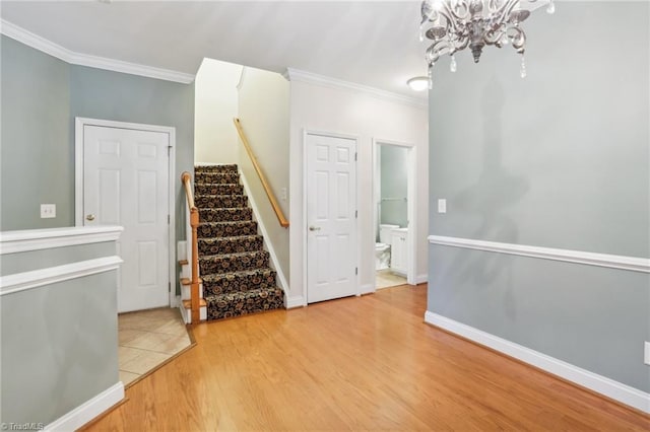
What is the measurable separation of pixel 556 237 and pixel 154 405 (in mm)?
2843

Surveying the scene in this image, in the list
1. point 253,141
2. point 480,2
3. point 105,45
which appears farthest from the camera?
point 253,141

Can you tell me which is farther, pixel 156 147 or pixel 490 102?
pixel 156 147

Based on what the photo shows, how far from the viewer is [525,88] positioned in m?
2.37

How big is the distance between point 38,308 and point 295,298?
2.44 metres

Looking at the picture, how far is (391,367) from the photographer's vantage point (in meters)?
2.35

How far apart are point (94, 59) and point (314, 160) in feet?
8.10

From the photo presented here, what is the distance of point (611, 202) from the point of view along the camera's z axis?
6.41ft

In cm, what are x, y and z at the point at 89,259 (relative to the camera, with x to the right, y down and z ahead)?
(-133, 24, 179)

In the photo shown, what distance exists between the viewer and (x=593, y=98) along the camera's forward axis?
202cm

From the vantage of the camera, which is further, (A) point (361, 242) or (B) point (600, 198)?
(A) point (361, 242)

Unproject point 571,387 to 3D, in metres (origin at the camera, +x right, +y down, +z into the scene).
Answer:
(1.61, 1.13, 2.07)

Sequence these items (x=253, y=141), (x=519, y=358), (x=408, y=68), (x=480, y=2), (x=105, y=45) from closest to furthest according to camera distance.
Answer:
(x=480, y=2)
(x=519, y=358)
(x=105, y=45)
(x=408, y=68)
(x=253, y=141)

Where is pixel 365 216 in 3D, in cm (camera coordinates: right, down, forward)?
(53, 1, 418)

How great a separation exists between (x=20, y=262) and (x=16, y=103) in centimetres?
209

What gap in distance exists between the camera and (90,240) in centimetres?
179

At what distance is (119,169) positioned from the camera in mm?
3436

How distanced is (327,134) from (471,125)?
1.67 m

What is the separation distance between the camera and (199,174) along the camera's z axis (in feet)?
16.4

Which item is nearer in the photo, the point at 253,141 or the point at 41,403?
the point at 41,403

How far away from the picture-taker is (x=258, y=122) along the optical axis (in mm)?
4766

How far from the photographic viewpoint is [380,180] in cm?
612

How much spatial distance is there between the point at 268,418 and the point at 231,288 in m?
1.97
